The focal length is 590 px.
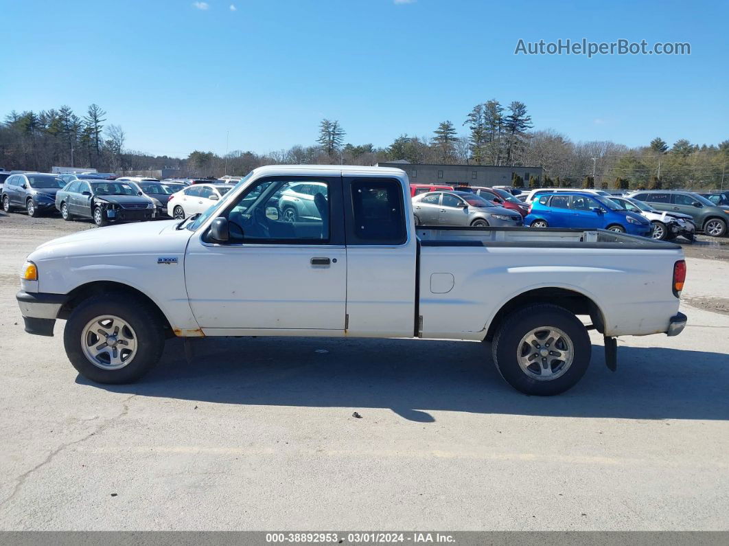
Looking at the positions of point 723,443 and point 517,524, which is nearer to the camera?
point 517,524

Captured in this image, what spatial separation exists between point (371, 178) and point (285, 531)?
10.3 feet

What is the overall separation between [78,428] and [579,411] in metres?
4.06

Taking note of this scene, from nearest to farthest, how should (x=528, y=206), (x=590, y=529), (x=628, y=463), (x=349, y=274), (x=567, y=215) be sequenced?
(x=590, y=529) → (x=628, y=463) → (x=349, y=274) → (x=567, y=215) → (x=528, y=206)

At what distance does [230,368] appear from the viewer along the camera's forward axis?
5.90 m

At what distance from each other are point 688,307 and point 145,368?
863 centimetres

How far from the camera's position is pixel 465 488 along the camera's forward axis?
12.1ft

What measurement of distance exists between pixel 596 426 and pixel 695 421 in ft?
3.01

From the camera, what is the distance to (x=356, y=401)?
5.11 m

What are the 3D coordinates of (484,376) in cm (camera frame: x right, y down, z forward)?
(120, 104, 588)

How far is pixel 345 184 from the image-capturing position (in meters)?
5.28

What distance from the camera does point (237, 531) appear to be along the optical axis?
319cm

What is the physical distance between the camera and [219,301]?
5168mm

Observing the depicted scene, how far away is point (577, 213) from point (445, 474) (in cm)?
1755

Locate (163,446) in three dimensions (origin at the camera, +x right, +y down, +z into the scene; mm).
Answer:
(-1434, 1236, 4168)

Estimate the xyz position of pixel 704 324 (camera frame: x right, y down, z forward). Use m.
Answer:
(4.90, 0.74, 8.45)

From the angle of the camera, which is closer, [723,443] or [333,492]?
[333,492]

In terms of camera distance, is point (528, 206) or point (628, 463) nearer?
point (628, 463)

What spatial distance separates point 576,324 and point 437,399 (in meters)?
1.39

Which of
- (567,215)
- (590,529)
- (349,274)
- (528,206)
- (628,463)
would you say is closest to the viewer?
(590,529)

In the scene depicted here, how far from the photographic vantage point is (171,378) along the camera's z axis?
18.3ft

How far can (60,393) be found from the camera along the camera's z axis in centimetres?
509

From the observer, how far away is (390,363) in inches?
244
